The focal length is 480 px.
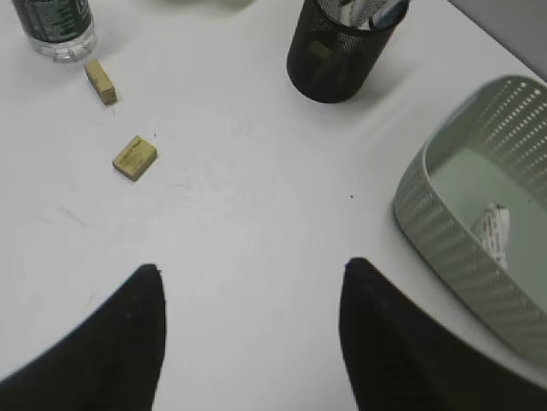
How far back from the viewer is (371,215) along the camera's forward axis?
0.42m

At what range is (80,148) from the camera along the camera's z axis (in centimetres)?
39.4

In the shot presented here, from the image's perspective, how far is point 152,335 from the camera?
10.4cm

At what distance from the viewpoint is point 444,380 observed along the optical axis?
0.07 m

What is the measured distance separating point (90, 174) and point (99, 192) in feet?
0.06

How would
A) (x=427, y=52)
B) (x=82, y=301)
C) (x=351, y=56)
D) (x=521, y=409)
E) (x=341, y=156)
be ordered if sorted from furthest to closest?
(x=427, y=52) → (x=341, y=156) → (x=351, y=56) → (x=82, y=301) → (x=521, y=409)

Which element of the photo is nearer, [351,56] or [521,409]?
[521,409]

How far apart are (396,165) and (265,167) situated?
0.12m

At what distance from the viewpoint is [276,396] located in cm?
35.5

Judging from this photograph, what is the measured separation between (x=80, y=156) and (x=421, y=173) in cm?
26.8

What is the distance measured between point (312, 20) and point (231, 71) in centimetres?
9.6

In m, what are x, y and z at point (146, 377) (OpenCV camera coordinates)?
(-0.026, 0.036, 0.100)

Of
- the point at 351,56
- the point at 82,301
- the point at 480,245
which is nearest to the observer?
the point at 480,245

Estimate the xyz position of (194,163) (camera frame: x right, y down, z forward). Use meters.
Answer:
(-0.067, -0.035, 0.405)

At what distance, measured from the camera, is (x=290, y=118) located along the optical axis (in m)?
0.43

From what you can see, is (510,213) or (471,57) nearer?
(510,213)

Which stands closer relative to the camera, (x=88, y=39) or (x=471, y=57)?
(x=88, y=39)

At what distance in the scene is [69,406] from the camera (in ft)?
0.21

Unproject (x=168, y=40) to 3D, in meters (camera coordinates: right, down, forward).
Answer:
(-0.097, -0.153, 0.442)

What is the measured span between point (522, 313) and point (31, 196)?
0.37m

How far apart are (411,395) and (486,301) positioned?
1.040 feet

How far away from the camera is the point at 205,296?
37.0 cm

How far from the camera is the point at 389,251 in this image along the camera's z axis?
0.41 m
